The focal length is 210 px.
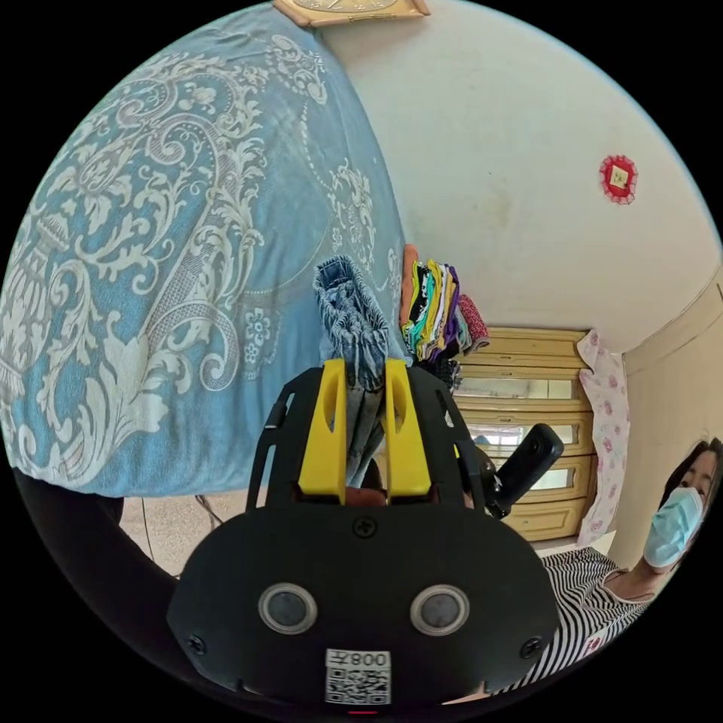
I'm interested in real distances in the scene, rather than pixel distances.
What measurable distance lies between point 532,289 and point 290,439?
5.362ft

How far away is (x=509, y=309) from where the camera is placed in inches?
54.02

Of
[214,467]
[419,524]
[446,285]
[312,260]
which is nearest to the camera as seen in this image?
[419,524]

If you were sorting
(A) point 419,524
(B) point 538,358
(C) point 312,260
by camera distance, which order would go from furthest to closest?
(B) point 538,358 → (C) point 312,260 → (A) point 419,524

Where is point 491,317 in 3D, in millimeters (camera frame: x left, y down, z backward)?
(-1040, -421, -1528)

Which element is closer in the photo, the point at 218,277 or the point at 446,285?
the point at 218,277

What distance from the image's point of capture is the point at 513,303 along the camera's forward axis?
1.29m

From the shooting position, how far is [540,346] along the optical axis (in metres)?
1.43

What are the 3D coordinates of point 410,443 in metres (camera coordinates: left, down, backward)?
(-0.017, 0.028, -0.076)

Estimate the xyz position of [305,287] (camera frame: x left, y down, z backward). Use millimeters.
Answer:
(81, -110, -269)

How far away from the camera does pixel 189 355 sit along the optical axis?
0.13 metres

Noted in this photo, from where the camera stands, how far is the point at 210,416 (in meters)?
0.15

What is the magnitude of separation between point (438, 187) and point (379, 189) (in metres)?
0.34

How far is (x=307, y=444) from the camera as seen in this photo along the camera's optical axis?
7.5cm

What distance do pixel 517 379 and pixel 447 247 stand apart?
3.958 feet

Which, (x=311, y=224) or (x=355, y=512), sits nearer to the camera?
(x=355, y=512)

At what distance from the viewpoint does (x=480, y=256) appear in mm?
975

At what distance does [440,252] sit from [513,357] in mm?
1100

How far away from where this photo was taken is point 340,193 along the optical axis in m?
0.33

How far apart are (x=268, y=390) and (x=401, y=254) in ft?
2.85

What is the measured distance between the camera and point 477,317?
118.4 cm

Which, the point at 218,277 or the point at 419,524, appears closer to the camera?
the point at 419,524

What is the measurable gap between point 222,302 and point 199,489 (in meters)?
0.17
